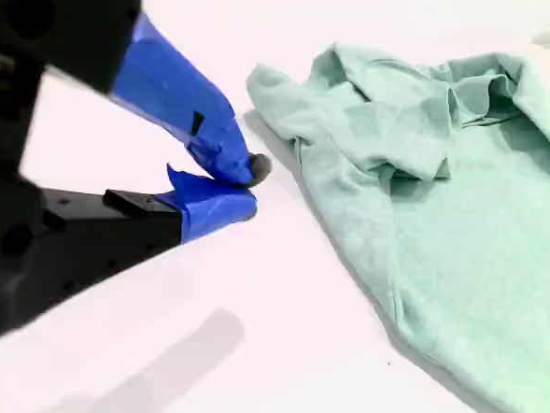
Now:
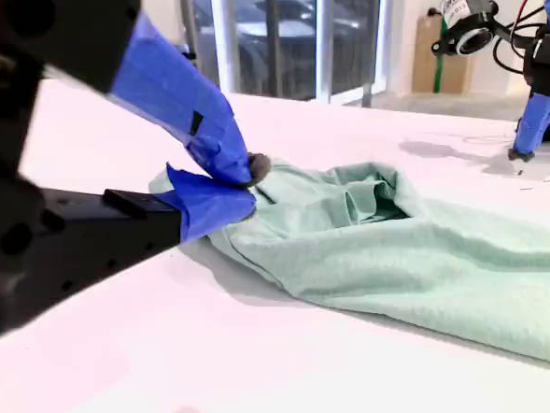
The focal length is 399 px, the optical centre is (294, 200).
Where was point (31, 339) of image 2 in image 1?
[143, 275]
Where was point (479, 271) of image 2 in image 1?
out of view
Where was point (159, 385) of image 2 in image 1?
[256, 331]
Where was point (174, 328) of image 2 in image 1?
[268, 275]
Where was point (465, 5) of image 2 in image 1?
out of view
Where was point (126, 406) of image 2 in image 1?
[227, 349]
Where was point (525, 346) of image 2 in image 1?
out of view
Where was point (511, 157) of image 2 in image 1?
out of view
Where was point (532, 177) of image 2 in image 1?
out of view
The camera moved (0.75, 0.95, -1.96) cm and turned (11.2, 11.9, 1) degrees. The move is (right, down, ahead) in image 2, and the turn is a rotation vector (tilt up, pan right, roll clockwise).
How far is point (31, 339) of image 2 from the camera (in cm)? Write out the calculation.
Same point in image 1: (143, 275)
Lens distortion: too large to triangulate
Estimated depth: about 19.5 cm
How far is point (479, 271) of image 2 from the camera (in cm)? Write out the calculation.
Same point in image 1: out of view, so can't triangulate
Estimated depth: about 21.9 cm
